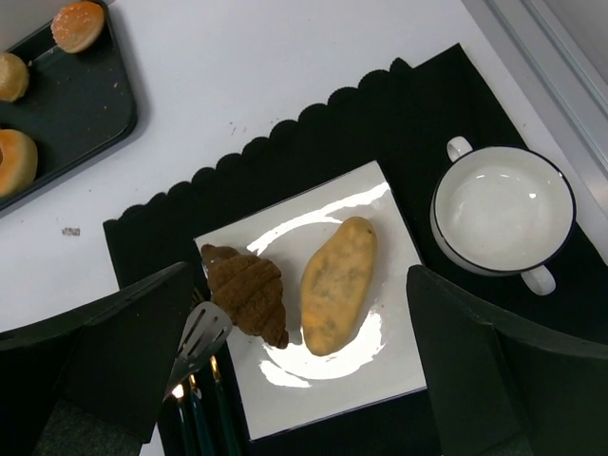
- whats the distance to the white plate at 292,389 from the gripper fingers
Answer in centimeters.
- About 25 cm.
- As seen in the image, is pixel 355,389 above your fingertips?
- No.
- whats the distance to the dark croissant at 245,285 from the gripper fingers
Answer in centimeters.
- About 21 cm.
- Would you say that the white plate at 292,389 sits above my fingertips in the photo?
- No.
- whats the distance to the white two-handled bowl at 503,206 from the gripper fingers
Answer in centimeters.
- About 26 cm.
